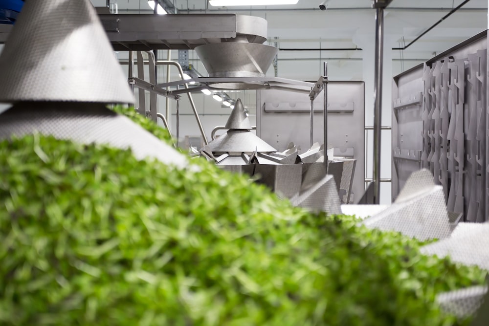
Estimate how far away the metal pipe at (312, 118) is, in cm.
333.6
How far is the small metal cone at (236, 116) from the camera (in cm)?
315.0
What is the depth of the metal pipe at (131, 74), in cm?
259.4
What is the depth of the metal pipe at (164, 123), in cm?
340.0
